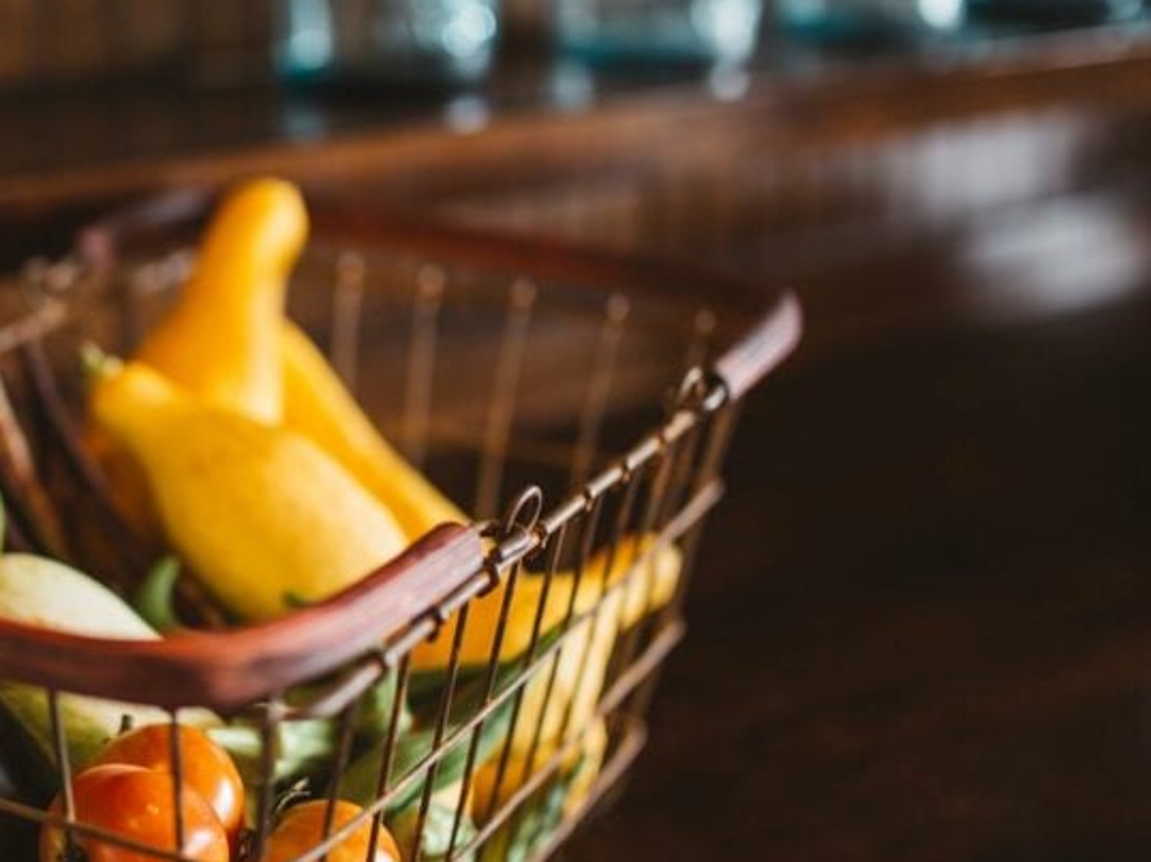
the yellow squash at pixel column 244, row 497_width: 2 inches.
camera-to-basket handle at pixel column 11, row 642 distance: 26 inches.
